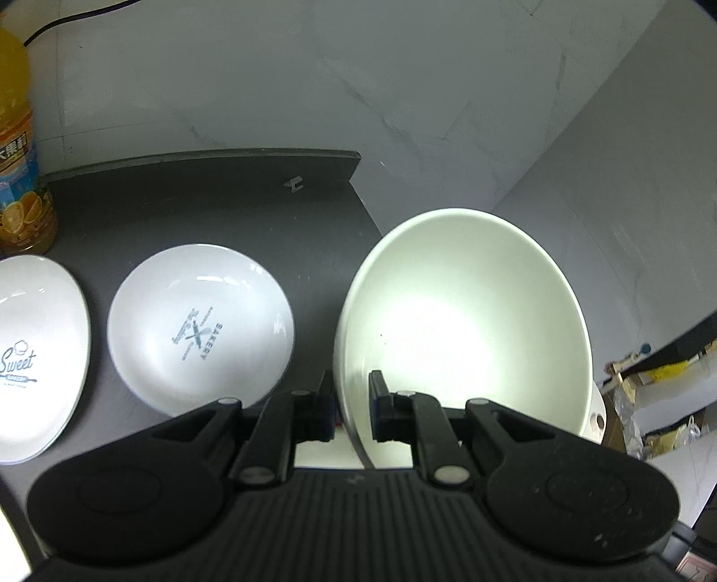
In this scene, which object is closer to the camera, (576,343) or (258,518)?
(258,518)

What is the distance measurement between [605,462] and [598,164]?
2.744ft

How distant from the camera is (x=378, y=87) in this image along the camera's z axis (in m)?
0.384

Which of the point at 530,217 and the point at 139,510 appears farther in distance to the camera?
the point at 530,217

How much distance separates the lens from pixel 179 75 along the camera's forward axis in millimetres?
255

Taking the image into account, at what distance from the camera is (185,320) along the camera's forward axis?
11.39 inches

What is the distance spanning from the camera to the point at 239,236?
0.373 meters

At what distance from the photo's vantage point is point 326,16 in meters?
0.263

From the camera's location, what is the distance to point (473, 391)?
203 millimetres

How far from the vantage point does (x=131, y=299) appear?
0.842 ft

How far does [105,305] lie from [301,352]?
0.685 ft

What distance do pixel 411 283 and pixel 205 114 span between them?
31.3cm

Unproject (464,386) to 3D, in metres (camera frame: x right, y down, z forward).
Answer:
(0.072, 0.057, 0.204)

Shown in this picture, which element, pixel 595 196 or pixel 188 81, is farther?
pixel 595 196

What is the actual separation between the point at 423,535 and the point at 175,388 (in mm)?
269

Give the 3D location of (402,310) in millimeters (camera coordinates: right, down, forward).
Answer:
(28, 7, 194)

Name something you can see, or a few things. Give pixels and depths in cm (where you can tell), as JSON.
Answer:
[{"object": "orange juice bottle", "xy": [18, 148]}, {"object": "large white bowl", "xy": [466, 323], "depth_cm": 20.5}, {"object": "black table", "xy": [224, 202], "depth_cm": 39.0}]

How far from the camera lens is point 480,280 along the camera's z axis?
0.626 feet
